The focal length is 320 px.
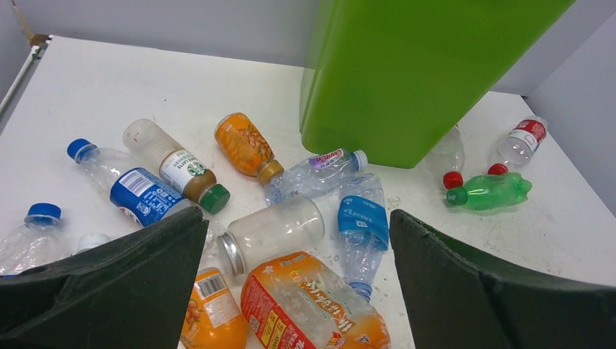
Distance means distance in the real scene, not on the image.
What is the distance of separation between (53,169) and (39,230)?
0.115 meters

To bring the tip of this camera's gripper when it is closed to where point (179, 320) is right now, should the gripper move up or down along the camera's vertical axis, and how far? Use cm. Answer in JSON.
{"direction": "down", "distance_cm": 3.7}

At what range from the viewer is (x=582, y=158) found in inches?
29.78

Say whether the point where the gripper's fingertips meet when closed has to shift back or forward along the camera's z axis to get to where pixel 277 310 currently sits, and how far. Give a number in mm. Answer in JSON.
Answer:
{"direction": "forward", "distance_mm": 149}

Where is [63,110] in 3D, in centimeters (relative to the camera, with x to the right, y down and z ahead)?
(-37.8, -10.5, 48.3)

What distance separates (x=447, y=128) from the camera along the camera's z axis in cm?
50.0

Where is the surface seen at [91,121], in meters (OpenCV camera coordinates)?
(-0.334, -0.089, 0.484)

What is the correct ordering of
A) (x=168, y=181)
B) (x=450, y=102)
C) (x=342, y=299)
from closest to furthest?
(x=342, y=299) < (x=168, y=181) < (x=450, y=102)

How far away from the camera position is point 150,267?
0.097 m

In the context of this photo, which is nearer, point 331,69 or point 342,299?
point 342,299

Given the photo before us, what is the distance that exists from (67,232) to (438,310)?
0.440 m

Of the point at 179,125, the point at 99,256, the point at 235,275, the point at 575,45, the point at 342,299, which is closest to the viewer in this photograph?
the point at 99,256

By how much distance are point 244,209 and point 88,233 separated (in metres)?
0.196

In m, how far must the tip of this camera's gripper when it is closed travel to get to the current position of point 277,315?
0.186

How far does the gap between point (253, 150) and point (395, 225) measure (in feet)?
1.136

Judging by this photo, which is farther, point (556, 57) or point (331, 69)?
point (556, 57)

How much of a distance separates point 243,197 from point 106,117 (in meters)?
0.258

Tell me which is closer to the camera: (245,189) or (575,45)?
(245,189)

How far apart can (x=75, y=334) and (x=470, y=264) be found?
94mm

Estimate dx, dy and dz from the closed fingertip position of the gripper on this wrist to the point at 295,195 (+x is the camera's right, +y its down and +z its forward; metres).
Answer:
(-0.011, 0.008, 0.307)

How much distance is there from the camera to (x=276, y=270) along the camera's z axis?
334 mm

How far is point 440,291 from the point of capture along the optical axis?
0.301 ft

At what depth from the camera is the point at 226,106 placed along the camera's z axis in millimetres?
571

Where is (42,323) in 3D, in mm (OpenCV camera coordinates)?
(-50, 28, 59)

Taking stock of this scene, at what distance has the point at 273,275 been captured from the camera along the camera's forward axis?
329mm

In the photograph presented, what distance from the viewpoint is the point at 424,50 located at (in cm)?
38.1

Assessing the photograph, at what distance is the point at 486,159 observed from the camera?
663 mm
